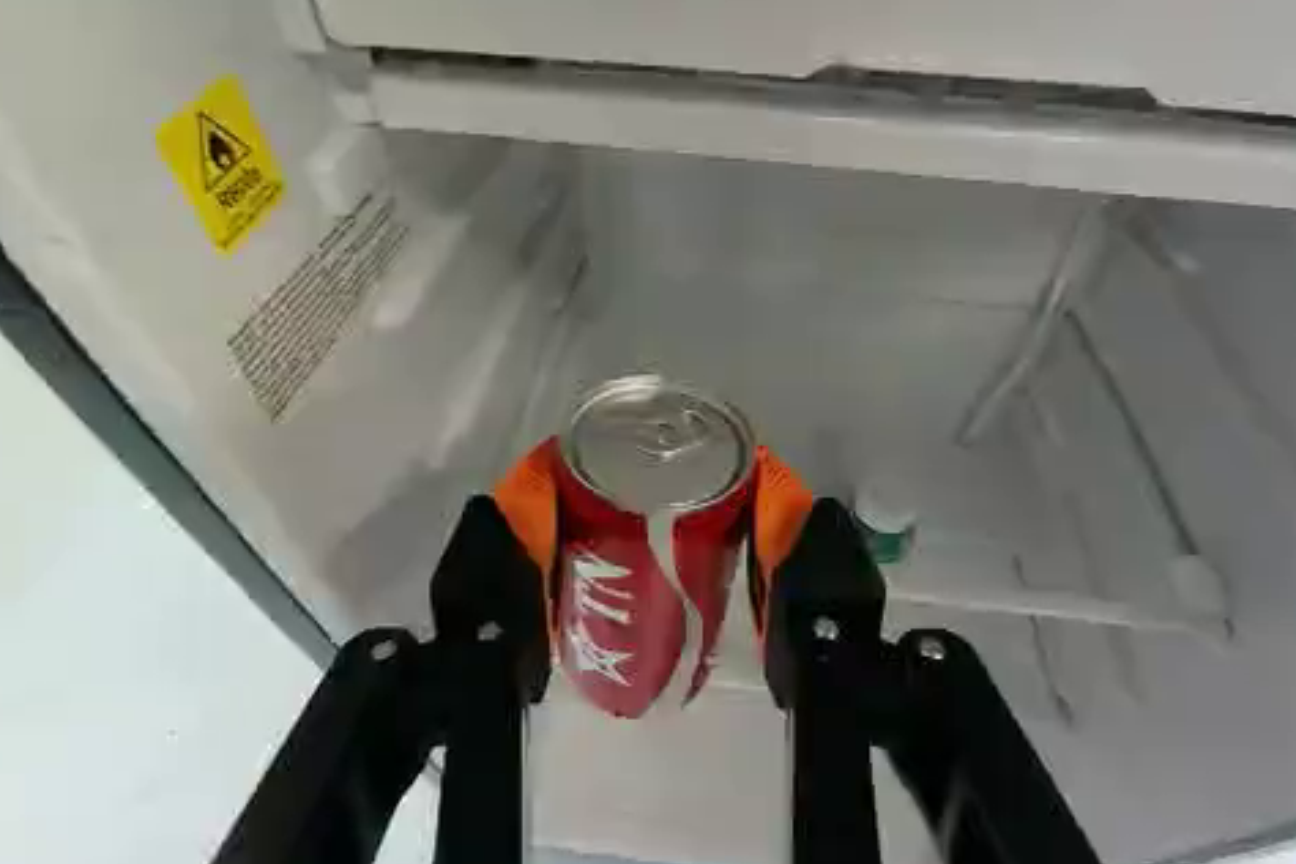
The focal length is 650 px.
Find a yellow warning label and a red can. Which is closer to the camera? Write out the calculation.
Yellow warning label: at (214, 146), depth ≈ 15.2 cm
Red can: at (657, 452), depth ≈ 18.0 cm
Comparison: 15.2 < 18.0
Answer: yellow warning label
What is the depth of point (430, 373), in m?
0.28
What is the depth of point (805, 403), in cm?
60.3
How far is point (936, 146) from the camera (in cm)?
17.4
